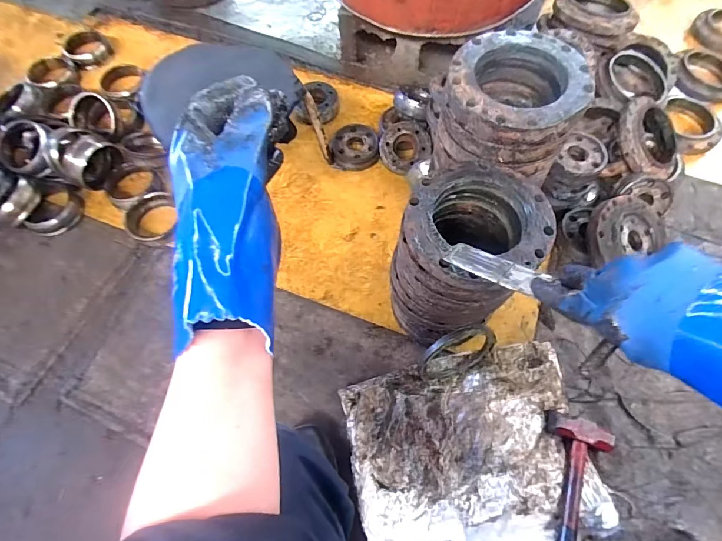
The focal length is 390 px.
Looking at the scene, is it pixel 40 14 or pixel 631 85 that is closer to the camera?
pixel 631 85

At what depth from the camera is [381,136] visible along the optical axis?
0.992 meters

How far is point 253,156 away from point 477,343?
26.01 inches

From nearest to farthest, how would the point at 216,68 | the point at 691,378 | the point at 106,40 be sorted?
the point at 691,378 → the point at 216,68 → the point at 106,40

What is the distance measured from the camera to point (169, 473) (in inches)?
9.48

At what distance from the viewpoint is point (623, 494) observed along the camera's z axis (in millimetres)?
685

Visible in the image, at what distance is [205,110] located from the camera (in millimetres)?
311

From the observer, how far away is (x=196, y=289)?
21.6cm

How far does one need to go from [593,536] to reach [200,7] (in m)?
1.646

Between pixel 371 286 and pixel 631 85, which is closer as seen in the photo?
pixel 371 286

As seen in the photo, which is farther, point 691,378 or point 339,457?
point 339,457

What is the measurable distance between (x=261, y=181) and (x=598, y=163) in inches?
33.03

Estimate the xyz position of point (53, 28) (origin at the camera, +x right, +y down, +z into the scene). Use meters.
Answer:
(-0.956, -0.754, 1.216)

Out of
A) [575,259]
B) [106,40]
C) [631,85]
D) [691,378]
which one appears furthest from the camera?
[106,40]

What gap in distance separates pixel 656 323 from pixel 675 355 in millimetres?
25

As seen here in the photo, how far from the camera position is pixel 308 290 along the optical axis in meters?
0.865

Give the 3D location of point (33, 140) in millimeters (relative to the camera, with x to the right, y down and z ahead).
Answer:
(-796, -316, 950)

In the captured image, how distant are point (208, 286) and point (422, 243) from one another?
34.9 cm

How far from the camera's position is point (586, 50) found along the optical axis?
93.0cm

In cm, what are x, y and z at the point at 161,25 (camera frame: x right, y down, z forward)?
(-62.6, -76.8, 122.3)

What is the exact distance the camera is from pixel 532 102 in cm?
65.4

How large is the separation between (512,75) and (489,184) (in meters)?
0.208

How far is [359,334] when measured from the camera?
831 mm
